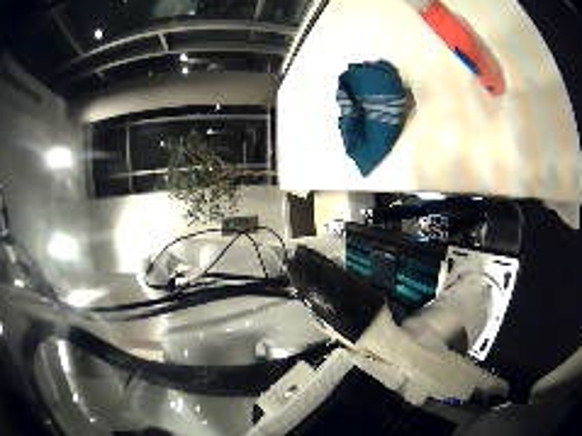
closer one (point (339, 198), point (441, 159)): Point (441, 159).
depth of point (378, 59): 35.8 cm.
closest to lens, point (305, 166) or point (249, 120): Point (305, 166).
